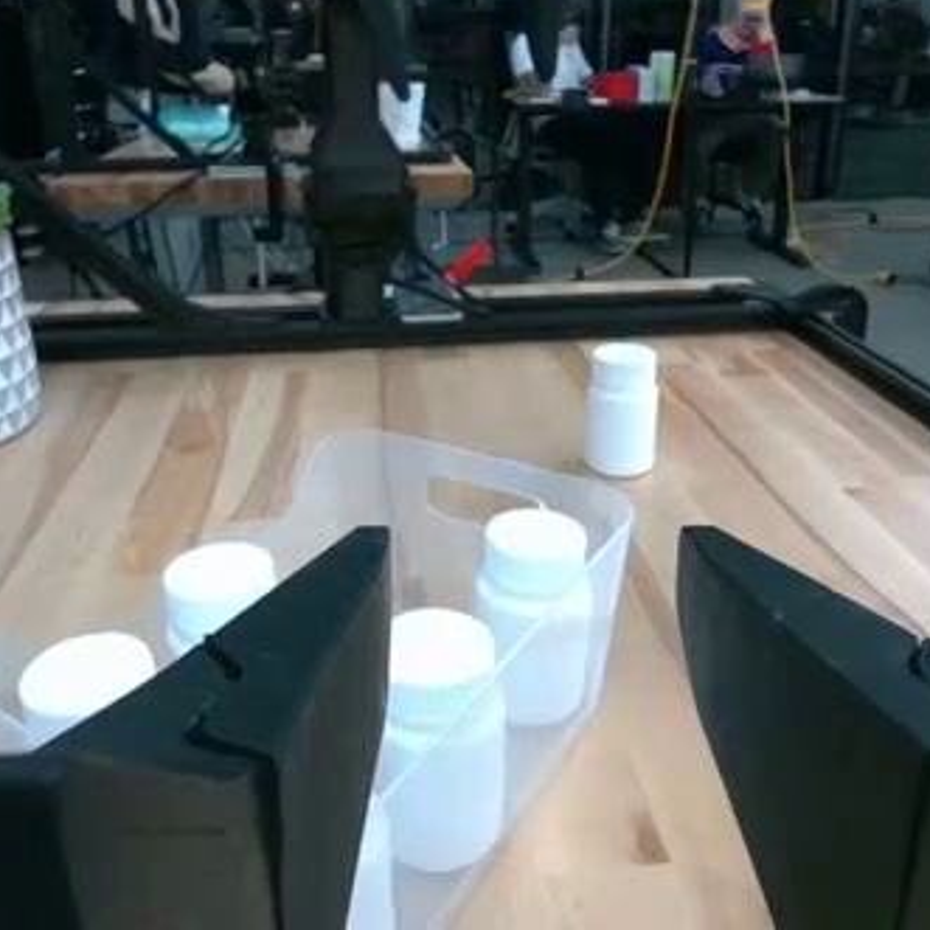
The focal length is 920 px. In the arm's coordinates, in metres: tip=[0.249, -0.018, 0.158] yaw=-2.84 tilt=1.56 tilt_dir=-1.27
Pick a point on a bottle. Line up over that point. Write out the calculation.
Bottle: at (543, 636)
Where the gripper would land: below the picture
Error right in the picture ≈ 0.008 m
Error up in the picture ≈ 0.139 m
Picture right, in the arm's axes = (cos(yaw), sin(yaw)) = (cos(-2.84), sin(-2.84)) = (-0.955, -0.297)
Picture up, in the arm's axes = (-sin(yaw), cos(yaw)) = (0.297, -0.955)
Move = error right × picture right + error up × picture up = 0.008 × (-0.955, -0.297) + 0.139 × (0.297, -0.955) = (0.034, -0.135) m
New position = tip + move = (0.249, -0.018) + (0.034, -0.135) = (0.283, -0.153) m
Length of the move = √(0.034² + (-0.135)²) = 0.139 m
Lined up to begin with (within 0.02 m)? 0.139 ≥ 0.02, so no
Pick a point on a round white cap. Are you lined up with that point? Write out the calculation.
Round white cap: at (538, 540)
Where the gripper would land: below the picture
Error right in the picture ≈ 0.010 m
Error up in the picture ≈ 0.186 m
Picture right, in the arm's axes = (cos(yaw), sin(yaw)) = (cos(-2.84), sin(-2.84)) = (-0.955, -0.297)
Picture up, in the arm's axes = (-sin(yaw), cos(yaw)) = (0.297, -0.955)
Move = error right × picture right + error up × picture up = 0.010 × (-0.955, -0.297) + 0.186 × (0.297, -0.955) = (0.046, -0.181) m
New position = tip + move = (0.249, -0.018) + (0.046, -0.181) = (0.295, -0.199) m
Length of the move = √(0.046² + (-0.181)²) = 0.187 m
Lined up (within 0.02 m)? 0.187 ≥ 0.02, so no
